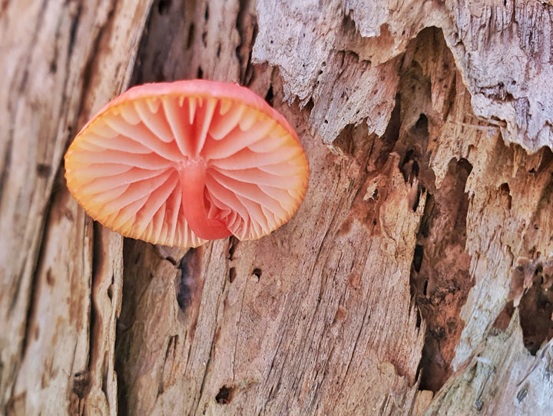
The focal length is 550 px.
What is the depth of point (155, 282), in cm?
5.8
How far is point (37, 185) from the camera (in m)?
0.05
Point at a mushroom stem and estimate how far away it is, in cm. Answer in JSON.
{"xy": [198, 201], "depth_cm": 5.0}
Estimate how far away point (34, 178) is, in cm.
4.8
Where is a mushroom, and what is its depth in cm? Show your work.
Pixel: (187, 165)
Opposite edges: (65, 161), (307, 168)
Apparent span = sqrt((307 - 65)^2 + (168 - 161)^2) = 242 px
Real span ≈ 2.2 cm
Depth = focal length * real span / apparent span = 550 * 2.2 / 242 = 5.0 cm
